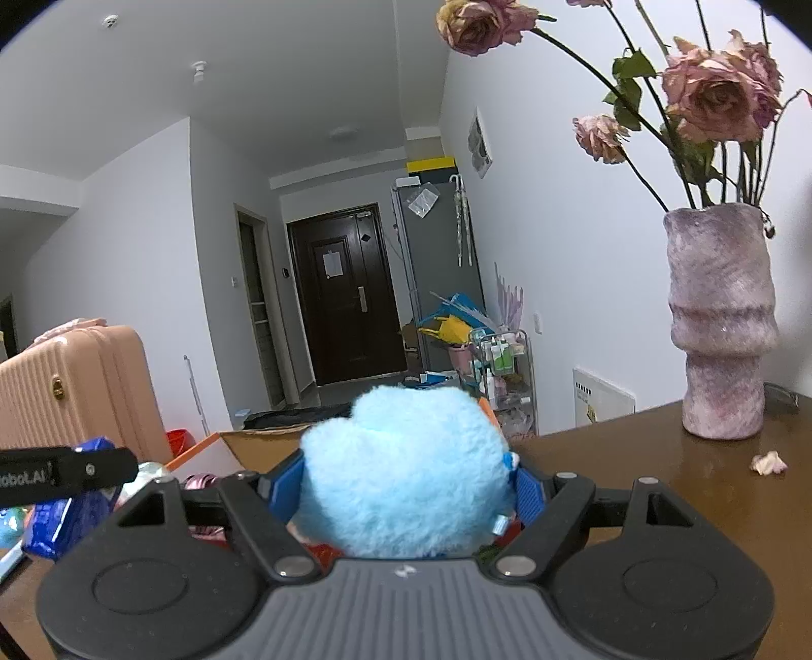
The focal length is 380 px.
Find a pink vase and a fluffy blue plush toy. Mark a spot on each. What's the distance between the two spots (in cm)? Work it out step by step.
Pink vase: pixel (723, 292), depth ≈ 25.8 cm
Fluffy blue plush toy: pixel (410, 477), depth ≈ 11.0 cm
Difference across the image ≈ 31.4 cm
Depth difference = 25.8 - 11.0 = 14.8 cm
Total distance = sqrt(difference across the image^2 + depth difference^2) = sqrt(31.4^2 + 14.8^2) = 34.7 cm
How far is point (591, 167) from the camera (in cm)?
84.2
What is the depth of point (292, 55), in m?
1.80
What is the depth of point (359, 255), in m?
4.55
